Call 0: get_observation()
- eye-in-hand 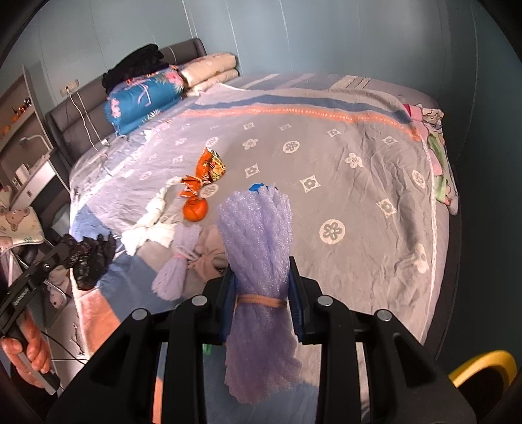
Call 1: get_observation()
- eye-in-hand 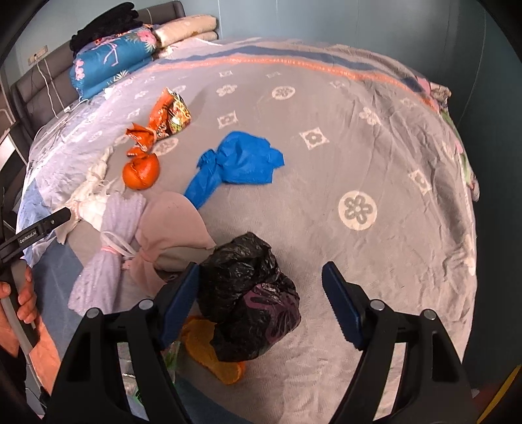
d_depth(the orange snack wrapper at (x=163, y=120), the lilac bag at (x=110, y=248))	5 in
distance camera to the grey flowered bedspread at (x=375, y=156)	9 in
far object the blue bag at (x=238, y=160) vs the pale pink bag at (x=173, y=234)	The blue bag
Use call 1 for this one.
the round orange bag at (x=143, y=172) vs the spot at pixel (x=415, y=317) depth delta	6 in
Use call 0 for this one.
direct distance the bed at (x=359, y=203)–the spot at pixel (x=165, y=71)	64 in
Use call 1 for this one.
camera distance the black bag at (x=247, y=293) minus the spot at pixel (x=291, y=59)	-13 in
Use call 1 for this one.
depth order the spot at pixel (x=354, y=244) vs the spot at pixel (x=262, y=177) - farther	The spot at pixel (x=262, y=177)
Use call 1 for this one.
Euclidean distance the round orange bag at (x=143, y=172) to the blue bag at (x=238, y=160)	5 in
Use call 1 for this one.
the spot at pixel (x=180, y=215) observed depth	6 in
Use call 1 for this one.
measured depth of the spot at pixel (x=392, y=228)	7 in
